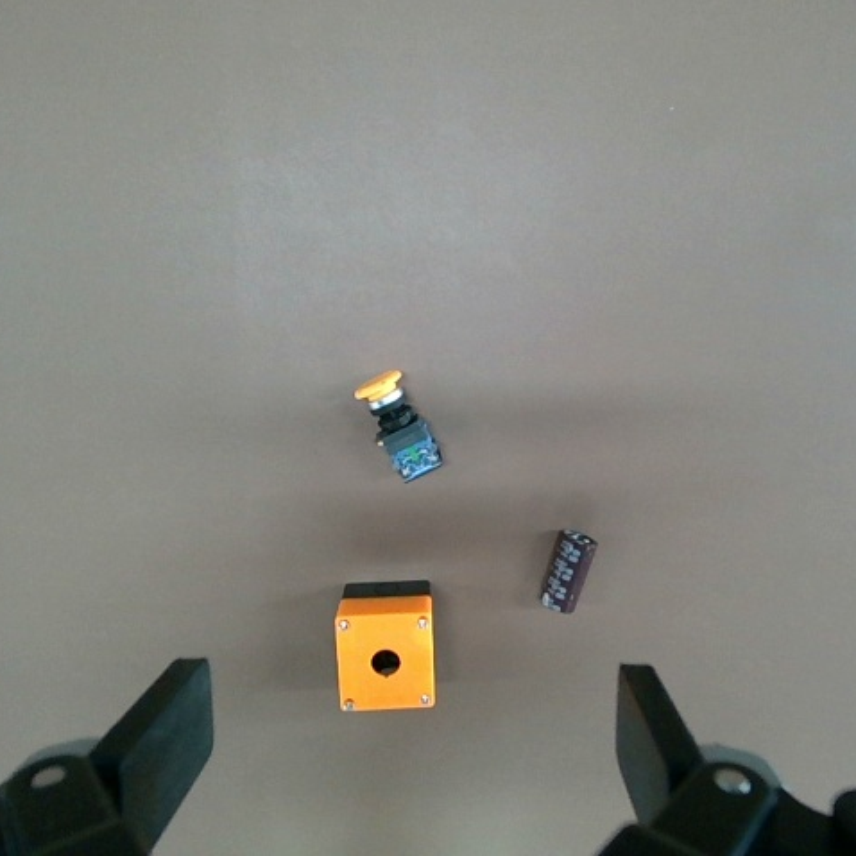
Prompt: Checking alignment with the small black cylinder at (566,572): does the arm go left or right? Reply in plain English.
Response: To bring the tool in line with the small black cylinder at (566,572), nudge it right.

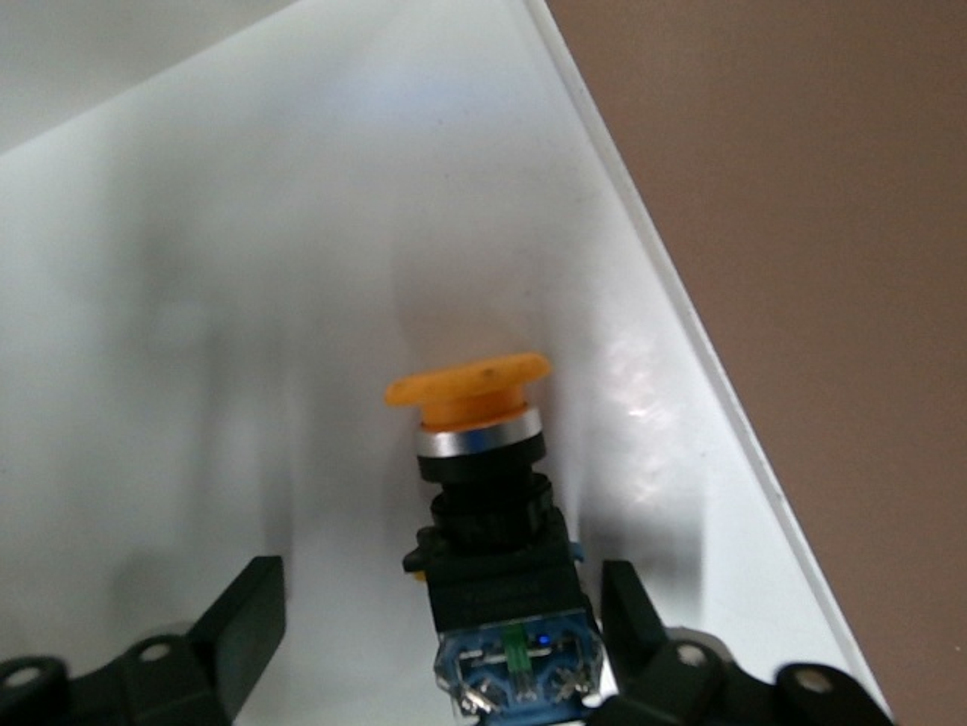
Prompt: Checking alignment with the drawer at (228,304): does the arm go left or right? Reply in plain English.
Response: To bring the tool in line with the drawer at (228,304), nudge it left.

